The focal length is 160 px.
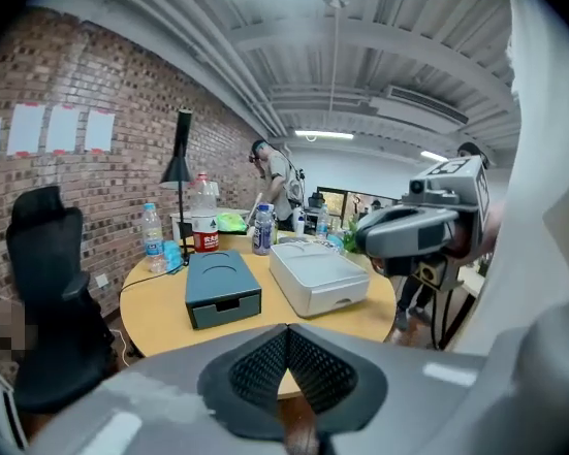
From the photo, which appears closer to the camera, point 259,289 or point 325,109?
point 259,289

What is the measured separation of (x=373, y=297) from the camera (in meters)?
0.394

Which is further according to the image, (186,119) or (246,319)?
(186,119)

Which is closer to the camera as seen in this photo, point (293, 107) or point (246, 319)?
point (246, 319)

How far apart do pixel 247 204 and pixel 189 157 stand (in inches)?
56.31

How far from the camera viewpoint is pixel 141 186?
3.400 feet

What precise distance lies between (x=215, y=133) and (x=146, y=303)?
2.134 metres

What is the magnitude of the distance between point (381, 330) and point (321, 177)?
12.616 feet

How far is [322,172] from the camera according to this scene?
3725 millimetres

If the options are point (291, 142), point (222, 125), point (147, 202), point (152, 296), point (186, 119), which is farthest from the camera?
point (291, 142)

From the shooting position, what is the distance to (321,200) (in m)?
3.913

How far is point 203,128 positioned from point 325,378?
2203 millimetres

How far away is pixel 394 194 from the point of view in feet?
10.844

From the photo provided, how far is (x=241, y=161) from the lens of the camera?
95.65 inches

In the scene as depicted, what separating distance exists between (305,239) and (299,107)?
7.975 ft

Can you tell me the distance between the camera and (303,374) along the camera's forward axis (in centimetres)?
7.7

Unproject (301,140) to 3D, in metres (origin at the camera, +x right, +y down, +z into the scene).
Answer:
(0.378, -1.984, 3.349)

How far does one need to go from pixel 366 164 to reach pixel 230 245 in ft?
12.652

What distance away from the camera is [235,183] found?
2.403m

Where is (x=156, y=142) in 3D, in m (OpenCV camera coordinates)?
(-1.123, -0.781, 1.074)

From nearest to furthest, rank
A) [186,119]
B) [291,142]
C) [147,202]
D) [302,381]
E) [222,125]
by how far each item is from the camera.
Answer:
[302,381] < [186,119] < [147,202] < [222,125] < [291,142]

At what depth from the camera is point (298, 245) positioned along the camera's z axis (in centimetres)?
53.5

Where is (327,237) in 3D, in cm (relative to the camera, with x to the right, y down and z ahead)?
(22.5, 5.2, 79.1)
